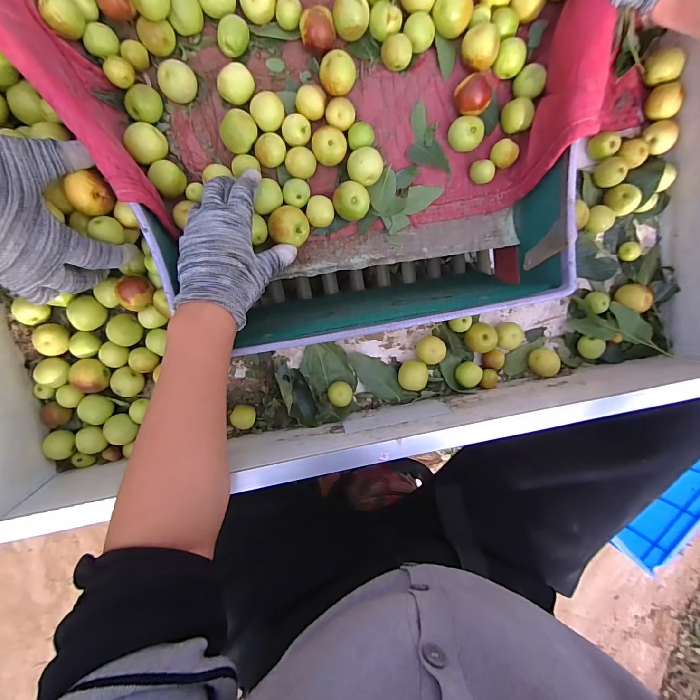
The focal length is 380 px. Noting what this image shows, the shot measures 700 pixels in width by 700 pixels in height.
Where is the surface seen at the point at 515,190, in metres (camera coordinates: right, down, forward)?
(0.187, -0.181, 0.427)

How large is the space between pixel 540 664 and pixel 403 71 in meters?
0.50

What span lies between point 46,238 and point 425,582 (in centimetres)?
40.6

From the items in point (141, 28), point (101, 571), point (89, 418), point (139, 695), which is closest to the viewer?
point (139, 695)

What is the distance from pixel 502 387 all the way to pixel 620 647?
61.23 inches

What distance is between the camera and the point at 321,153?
0.38 m

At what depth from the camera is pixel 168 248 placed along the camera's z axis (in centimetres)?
33.9

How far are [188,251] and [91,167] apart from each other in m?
0.10

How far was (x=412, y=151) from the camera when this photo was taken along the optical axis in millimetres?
414

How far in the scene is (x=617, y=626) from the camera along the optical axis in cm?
135.4

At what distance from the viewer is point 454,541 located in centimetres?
42.4

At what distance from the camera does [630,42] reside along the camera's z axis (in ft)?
1.34

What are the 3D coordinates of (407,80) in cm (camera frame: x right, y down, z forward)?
(6.0, -28.4, 39.8)

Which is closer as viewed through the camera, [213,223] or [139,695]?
[139,695]

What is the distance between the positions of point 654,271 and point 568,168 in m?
0.22

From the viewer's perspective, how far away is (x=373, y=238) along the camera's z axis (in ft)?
1.44

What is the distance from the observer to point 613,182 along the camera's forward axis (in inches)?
17.22

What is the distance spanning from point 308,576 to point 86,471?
0.28m

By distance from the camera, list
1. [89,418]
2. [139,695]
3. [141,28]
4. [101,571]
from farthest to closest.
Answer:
[89,418], [141,28], [101,571], [139,695]

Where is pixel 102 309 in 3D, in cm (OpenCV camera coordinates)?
(-26.2, -4.3, 40.1)

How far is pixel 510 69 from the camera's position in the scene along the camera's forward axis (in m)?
0.39

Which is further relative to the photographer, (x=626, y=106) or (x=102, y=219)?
(x=626, y=106)
